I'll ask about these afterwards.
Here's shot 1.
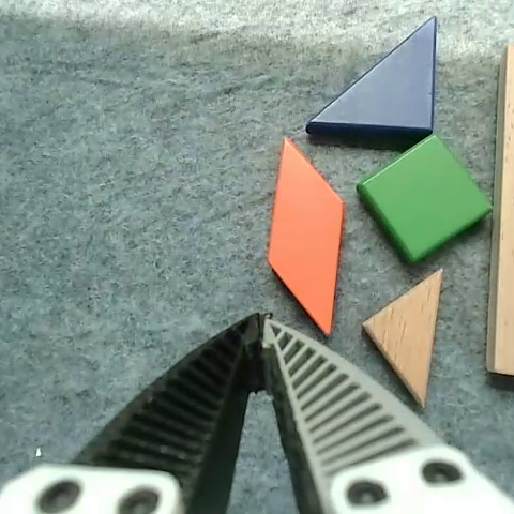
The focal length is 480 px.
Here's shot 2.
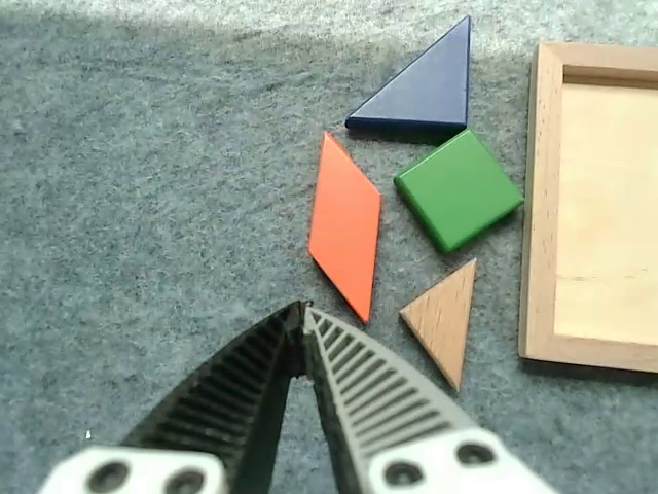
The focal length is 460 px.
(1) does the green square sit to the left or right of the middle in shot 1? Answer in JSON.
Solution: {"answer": "right"}
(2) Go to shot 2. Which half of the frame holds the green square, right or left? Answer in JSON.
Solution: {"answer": "right"}
